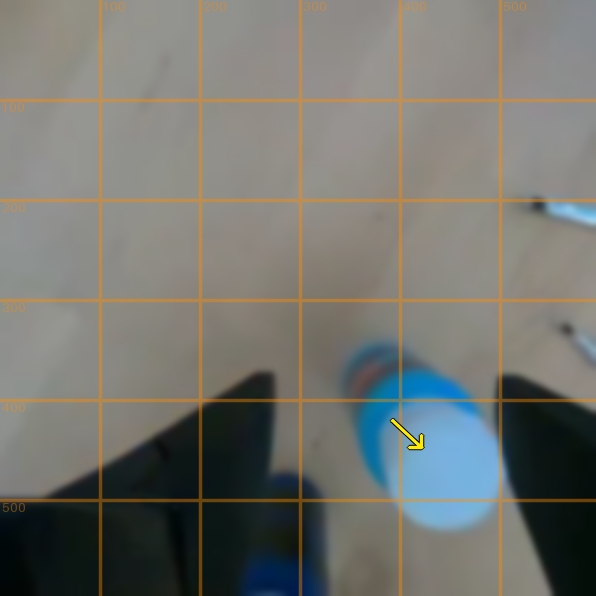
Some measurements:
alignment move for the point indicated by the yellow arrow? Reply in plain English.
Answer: The move is 0.9 cm right and 1.6 cm down.
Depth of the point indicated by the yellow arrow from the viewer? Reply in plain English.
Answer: Somewhere near 11.9 cm.
